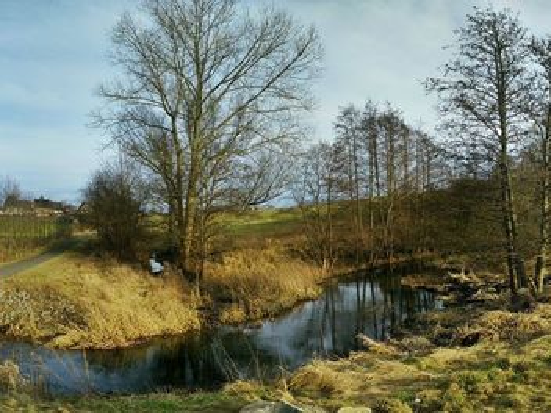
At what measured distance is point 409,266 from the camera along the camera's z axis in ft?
123

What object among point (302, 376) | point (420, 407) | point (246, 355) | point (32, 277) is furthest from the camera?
point (32, 277)

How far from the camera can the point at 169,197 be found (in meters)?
24.9

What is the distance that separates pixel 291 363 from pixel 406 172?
90.3 ft

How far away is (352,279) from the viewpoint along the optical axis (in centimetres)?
3276

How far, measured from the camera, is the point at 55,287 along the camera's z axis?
755 inches

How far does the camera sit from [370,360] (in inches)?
471

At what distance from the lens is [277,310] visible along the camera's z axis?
21897 mm

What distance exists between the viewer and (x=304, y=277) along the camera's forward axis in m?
27.5

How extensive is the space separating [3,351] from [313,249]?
78.0 feet

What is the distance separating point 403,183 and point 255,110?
731 inches

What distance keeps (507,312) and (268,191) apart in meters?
11.6

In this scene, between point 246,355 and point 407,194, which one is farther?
point 407,194

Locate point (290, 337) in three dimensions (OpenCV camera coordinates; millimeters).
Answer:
(346, 3481, 18069)

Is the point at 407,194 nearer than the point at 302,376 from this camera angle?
No

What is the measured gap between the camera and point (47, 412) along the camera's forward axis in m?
7.03

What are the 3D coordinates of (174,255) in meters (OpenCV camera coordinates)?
(-4.04, 1.97, 26.34)

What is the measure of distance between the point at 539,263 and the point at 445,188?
2104 cm

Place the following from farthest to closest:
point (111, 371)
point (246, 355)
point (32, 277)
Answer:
point (32, 277), point (246, 355), point (111, 371)

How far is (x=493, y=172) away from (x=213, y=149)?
9.75 m

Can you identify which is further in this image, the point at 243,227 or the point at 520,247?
the point at 243,227

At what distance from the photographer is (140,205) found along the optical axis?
1107 inches

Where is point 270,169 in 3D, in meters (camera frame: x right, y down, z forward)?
(-0.27, -1.39, 25.51)
